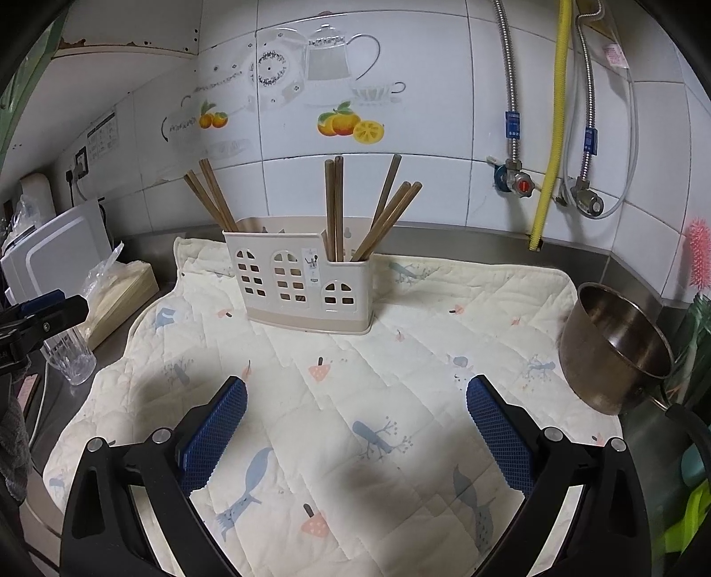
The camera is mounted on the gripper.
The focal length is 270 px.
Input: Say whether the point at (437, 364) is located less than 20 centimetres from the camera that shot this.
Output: No
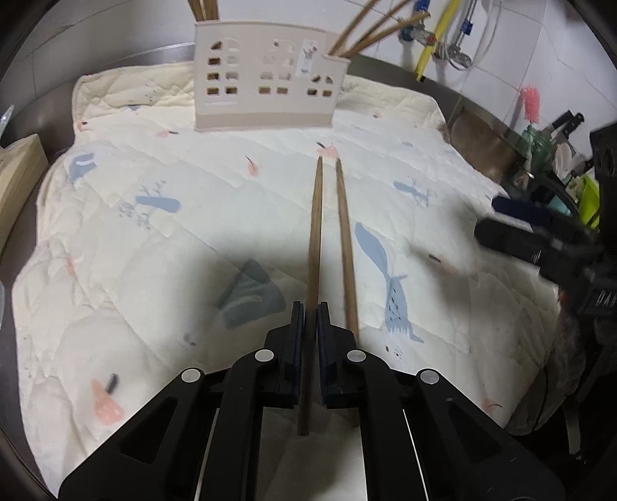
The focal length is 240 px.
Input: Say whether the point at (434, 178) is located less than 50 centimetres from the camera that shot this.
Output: Yes
